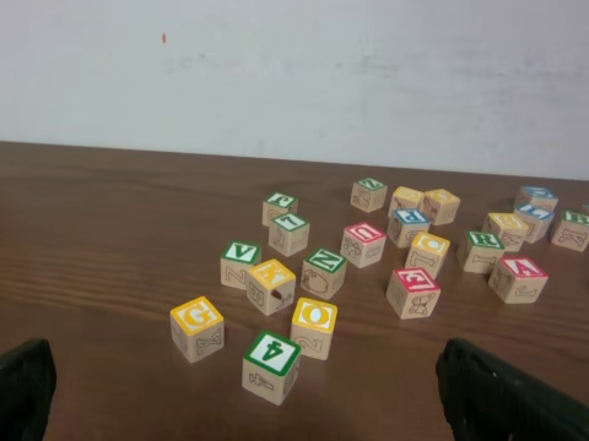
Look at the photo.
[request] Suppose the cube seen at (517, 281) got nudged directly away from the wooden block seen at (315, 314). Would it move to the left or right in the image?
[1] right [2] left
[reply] 1
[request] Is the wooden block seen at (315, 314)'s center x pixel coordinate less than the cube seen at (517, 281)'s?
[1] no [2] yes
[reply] 2
